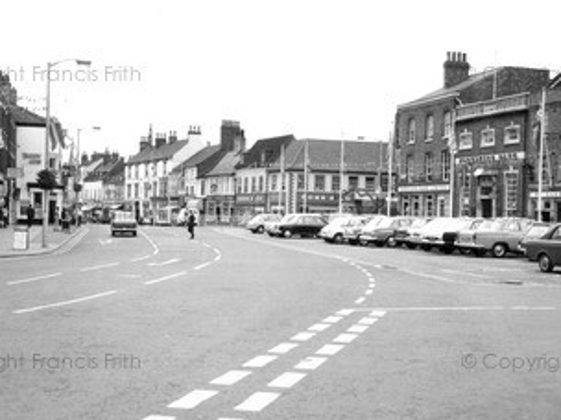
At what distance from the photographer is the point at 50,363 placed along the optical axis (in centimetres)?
965

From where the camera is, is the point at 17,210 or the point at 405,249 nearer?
the point at 405,249

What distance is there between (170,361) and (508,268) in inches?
855

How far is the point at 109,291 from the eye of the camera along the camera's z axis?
59.8ft

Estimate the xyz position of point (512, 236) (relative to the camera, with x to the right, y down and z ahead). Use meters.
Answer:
(9.82, 1.13, 37.43)

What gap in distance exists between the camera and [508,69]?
2750 inches

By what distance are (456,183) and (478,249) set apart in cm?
2916

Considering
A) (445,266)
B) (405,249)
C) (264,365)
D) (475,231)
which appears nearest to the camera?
(264,365)

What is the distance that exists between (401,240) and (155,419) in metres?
41.0

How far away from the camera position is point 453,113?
67.7 m

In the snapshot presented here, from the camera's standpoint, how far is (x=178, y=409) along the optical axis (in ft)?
24.7

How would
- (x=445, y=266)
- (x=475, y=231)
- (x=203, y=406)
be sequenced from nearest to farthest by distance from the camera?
(x=203, y=406) → (x=445, y=266) → (x=475, y=231)

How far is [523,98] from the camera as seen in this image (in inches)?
2307

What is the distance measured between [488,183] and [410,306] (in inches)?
1860

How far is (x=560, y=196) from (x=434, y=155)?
63.4 feet

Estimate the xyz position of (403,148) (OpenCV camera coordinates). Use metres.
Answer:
(10.64, -5.36, 76.97)

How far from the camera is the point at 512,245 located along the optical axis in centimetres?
3749

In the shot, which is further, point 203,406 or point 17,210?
point 17,210

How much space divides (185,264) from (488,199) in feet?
125

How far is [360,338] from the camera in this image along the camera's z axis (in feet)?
39.6

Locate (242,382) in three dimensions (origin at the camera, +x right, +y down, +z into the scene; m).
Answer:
(-0.37, 1.69, 8.77)

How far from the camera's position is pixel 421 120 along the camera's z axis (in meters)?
73.8

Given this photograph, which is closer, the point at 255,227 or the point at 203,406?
the point at 203,406
